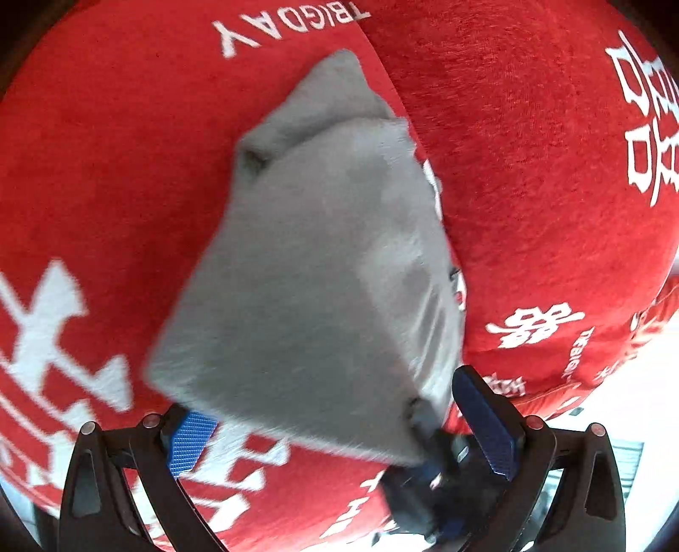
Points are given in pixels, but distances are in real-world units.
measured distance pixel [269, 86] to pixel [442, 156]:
218 mm
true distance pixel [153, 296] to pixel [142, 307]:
8 mm
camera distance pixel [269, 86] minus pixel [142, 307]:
43 mm
